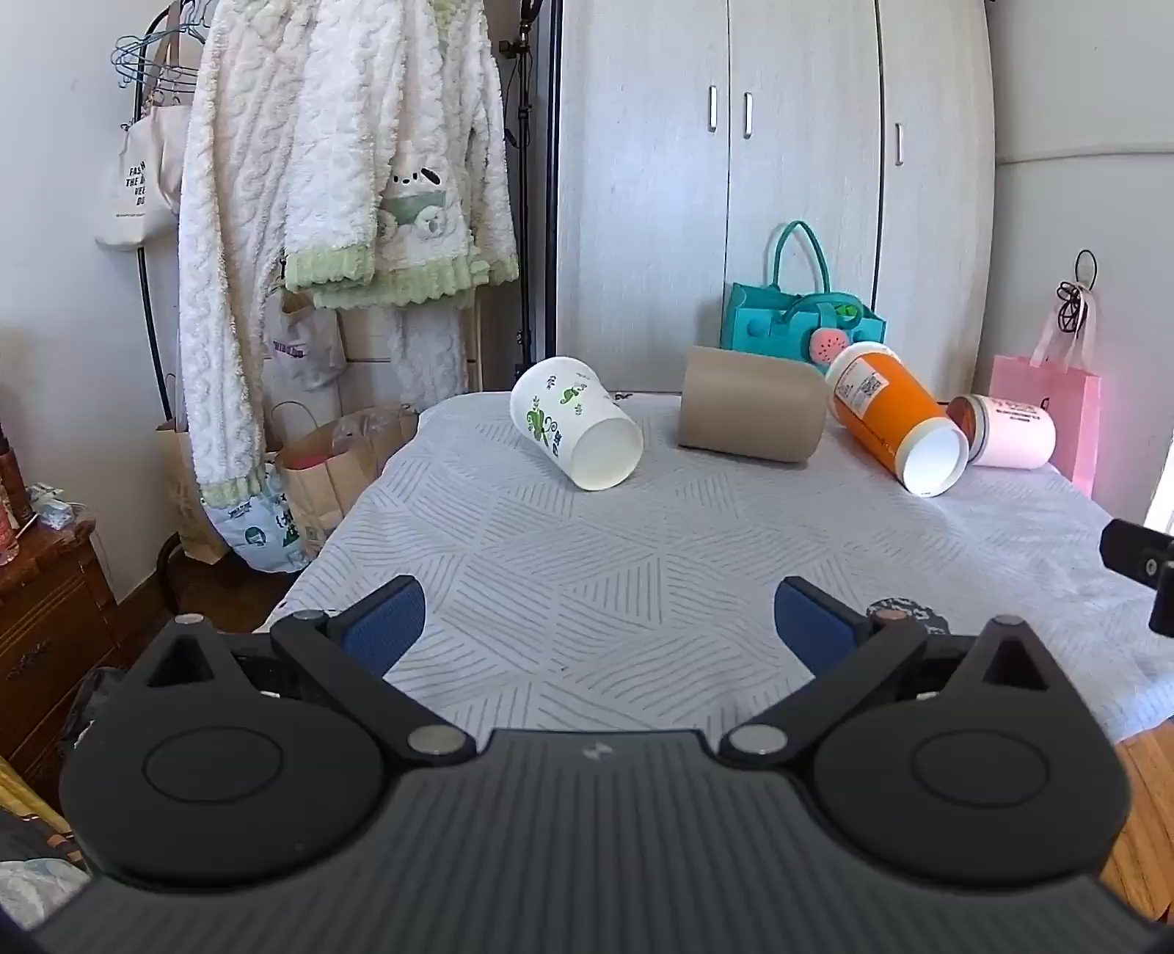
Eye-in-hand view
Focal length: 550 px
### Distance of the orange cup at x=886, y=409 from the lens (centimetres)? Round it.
36 cm

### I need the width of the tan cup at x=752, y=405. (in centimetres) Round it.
7 cm

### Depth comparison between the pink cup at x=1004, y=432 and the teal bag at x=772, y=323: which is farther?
The teal bag

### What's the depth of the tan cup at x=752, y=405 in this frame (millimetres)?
364 mm

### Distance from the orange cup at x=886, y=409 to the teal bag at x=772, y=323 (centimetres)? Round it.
54 cm

